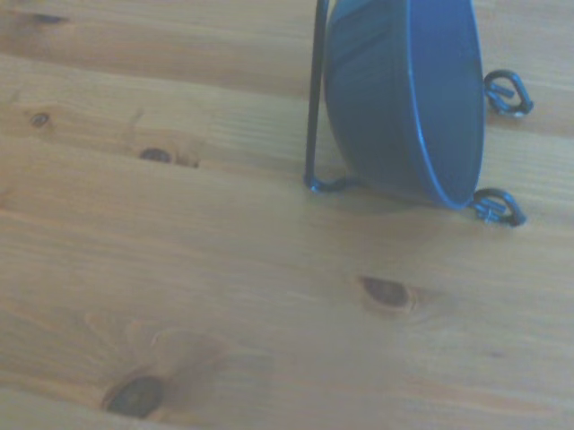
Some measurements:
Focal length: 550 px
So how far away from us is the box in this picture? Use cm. Box not visible.
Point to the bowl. <404, 99>
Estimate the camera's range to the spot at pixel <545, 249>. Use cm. 30.2
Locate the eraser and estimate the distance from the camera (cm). No eraser in this image.
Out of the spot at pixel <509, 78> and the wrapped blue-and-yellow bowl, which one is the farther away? Wrapped blue-and-yellow bowl not found.
